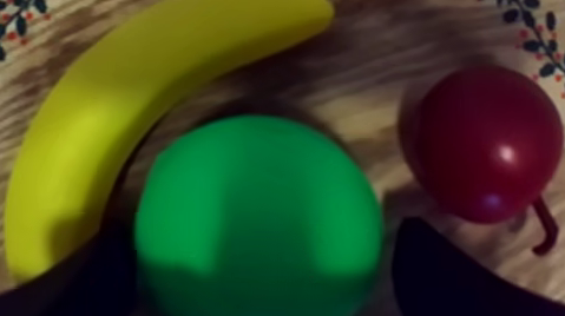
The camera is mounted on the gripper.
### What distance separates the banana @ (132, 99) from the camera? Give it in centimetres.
12.0 centimetres

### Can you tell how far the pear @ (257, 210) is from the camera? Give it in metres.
0.102 metres

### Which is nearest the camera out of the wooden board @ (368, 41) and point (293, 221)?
point (293, 221)

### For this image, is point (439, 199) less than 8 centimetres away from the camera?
no

